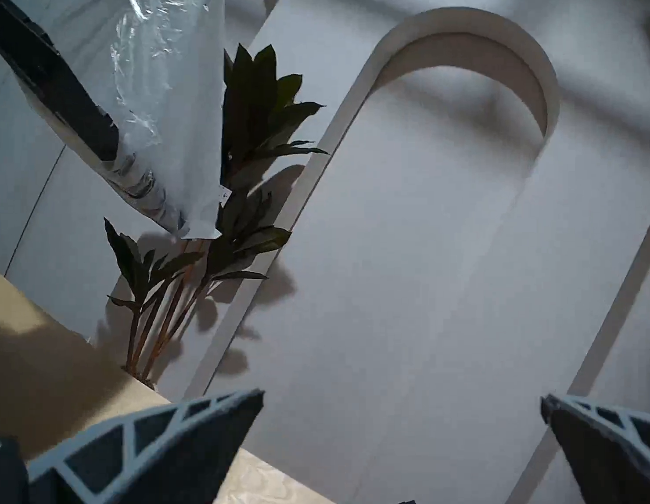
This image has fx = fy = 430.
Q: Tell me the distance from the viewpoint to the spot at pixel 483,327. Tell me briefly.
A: Somewhere near 1.50 m.
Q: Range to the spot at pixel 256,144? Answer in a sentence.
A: Its depth is about 1.60 m.
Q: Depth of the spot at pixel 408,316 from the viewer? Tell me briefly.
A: 1.74 m from the camera.
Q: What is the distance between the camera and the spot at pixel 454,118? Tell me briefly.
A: Maybe 1.80 m.
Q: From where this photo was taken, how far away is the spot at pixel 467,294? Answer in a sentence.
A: It's about 1.53 m away.
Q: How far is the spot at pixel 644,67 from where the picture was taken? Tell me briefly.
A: About 1.46 m.
